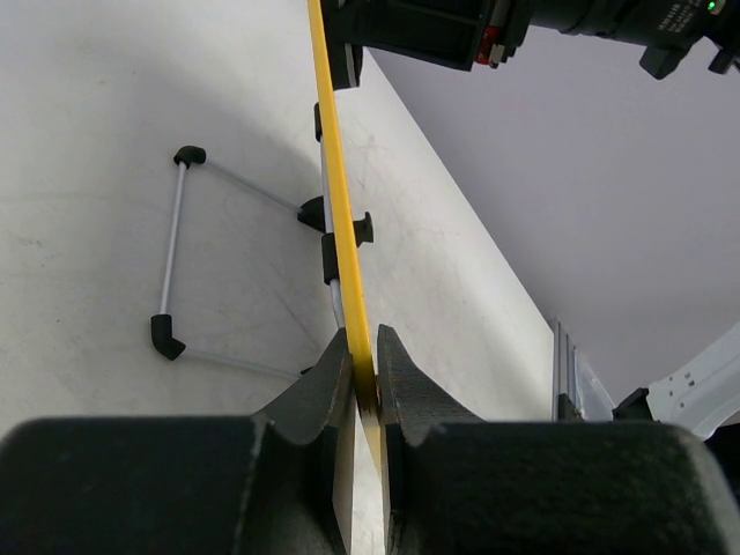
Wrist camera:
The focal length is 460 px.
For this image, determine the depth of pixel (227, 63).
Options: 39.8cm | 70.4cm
39.8cm

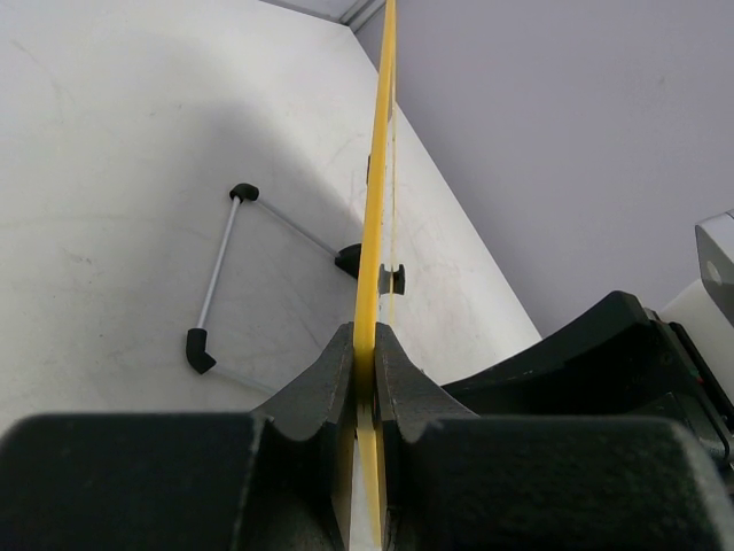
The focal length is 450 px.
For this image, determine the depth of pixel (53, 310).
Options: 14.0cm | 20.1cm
20.1cm

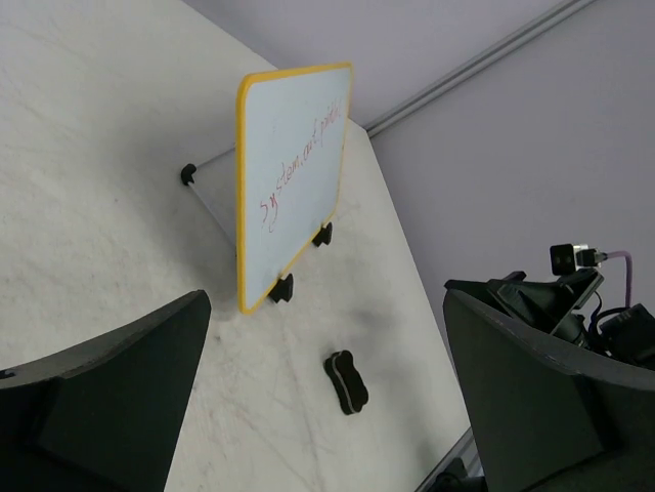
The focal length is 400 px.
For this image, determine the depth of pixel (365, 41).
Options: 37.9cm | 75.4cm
75.4cm

